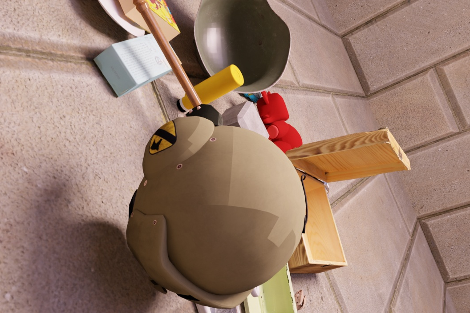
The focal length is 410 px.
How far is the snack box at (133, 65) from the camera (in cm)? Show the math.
Opposite edges: (103, 76), (160, 47)
True span ≈ 11.5 cm
Span in pixels = √((160 - 103)² + (76 - 47)²) = 64 px
Distance from the camera = focal length × true span / span in pixels = 410 × 11.5 / 64 = 73.7 cm
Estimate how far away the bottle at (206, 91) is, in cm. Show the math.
Opposite edges: (178, 107), (241, 72)
True span ≈ 14.3 cm
Span in pixels = √((241 - 178)² + (107 - 72)²) = 72 px
Distance from the camera = focal length × true span / span in pixels = 410 × 14.3 / 72 = 81.4 cm
